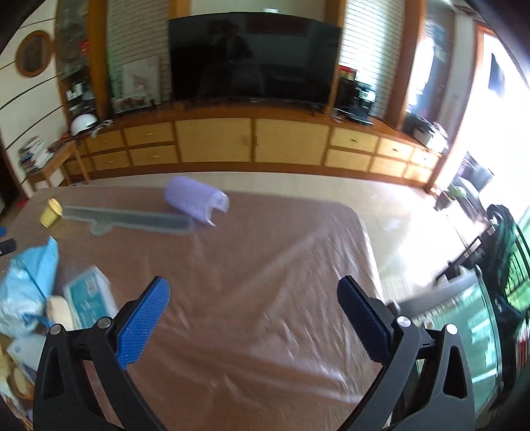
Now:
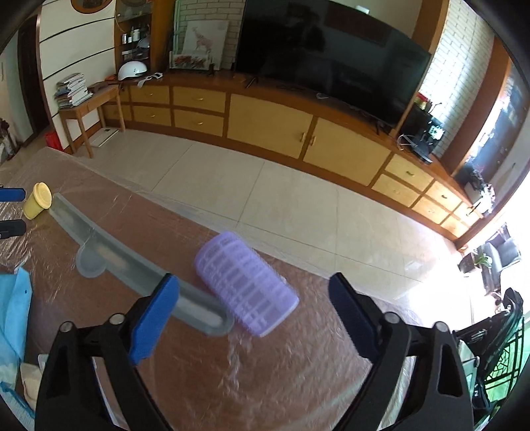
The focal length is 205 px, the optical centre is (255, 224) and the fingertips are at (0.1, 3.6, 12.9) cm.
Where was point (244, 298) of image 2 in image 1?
[194, 200]
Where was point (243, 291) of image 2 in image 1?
[192, 198]
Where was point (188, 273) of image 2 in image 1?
[163, 206]
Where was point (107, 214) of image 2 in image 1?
[105, 201]
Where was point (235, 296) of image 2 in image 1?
[189, 201]
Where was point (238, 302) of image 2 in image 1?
[192, 204]
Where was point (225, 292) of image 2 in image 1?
[184, 202]
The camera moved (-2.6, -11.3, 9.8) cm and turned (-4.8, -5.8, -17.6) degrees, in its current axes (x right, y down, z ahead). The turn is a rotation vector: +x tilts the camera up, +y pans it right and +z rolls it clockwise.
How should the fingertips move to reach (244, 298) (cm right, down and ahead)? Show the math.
In image 1: (194, 200)
Lens distortion: small
Without the rotation = (194, 200) rotated by (4.8, 5.8, 17.6) degrees = (227, 169)
Disparity in y = 169 - 298 = -129 px
Pixels from centre = 169 - 224 = -55 px
Depth = (focal length * move down - pixels from centre * move ahead) / disparity = (205 * (-11.3) - (-55) * 9.8) / (-129) = (-2316.5 - (-539)) / (-129) = -1777.5 / (-129) = 13.8 cm
Right of the camera: about -0.8 cm
Down from the camera: about 5.2 cm
From the fingertips = (right, down, depth) - fingertips = (-0.8, 5.2, 13.8) - (0.1, 3.6, 12.9) = (-0.9, 1.6, 0.9) cm
Would the fingertips close on that exact spot? maybe
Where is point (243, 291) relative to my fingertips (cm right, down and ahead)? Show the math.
In image 1: (192, 198)
Lens distortion: small
Without the rotation = (192, 198) rotated by (4.8, 5.8, 17.6) degrees = (226, 167)
Disparity in y = 167 - 291 = -124 px
Pixels from centre = 167 - 224 = -57 px
Depth = (focal length * move down - pixels from centre * move ahead) / disparity = (205 * (-11.3) - (-57) * 9.8) / (-124) = (-2316.5 - (-558.6)) / (-124) = -1757.9 / (-124) = 14.2 cm
Right of the camera: about -0.9 cm
Down from the camera: about 4.8 cm
From the fingertips = (right, down, depth) - fingertips = (-0.9, 4.8, 14.2) - (0.1, 3.6, 12.9) = (-1.0, 1.2, 1.3) cm
Would the fingertips close on that exact spot? maybe
